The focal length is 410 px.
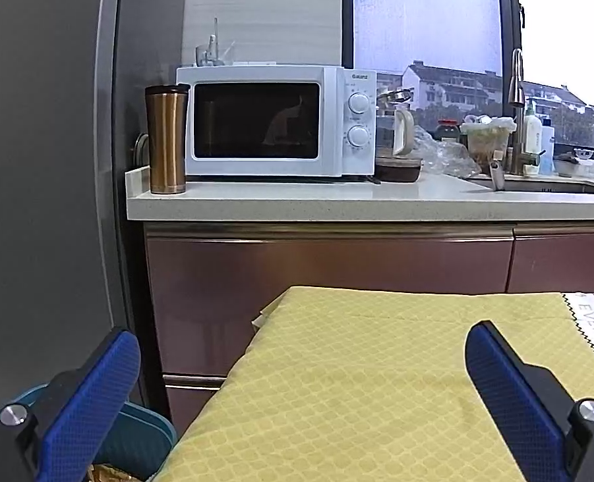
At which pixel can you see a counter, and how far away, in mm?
(429, 198), 739 mm

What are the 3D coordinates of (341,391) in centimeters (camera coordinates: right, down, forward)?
(3.5, 12.3, 31.4)

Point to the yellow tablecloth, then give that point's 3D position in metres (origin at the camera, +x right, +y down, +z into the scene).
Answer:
[351,446], at (0.036, 0.141, 0.252)

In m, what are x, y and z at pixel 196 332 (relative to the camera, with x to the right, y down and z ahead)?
(-0.192, 0.178, 0.756)

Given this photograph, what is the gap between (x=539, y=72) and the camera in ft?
4.50

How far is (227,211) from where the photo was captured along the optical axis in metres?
0.69

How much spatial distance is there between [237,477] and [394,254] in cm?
57.4

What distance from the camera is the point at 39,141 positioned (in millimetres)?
547

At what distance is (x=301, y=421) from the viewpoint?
0.28 meters

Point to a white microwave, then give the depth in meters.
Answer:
(277,120), 0.856 meters

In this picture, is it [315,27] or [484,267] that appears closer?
[484,267]

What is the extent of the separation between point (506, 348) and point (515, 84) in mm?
1184

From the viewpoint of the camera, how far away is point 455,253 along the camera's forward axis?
74.7 centimetres

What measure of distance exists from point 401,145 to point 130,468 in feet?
3.36

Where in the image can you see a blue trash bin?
(140, 435)

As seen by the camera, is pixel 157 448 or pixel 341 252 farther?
pixel 341 252

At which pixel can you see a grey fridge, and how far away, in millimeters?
(0, 116), 527 millimeters

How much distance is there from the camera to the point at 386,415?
28.3 centimetres

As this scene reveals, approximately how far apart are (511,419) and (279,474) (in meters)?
0.19

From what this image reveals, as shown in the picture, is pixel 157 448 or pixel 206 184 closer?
pixel 157 448

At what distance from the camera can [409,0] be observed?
4.065 ft

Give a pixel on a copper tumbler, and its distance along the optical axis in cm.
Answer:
[165, 139], 69.5 cm

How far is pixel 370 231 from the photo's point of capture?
2.388ft
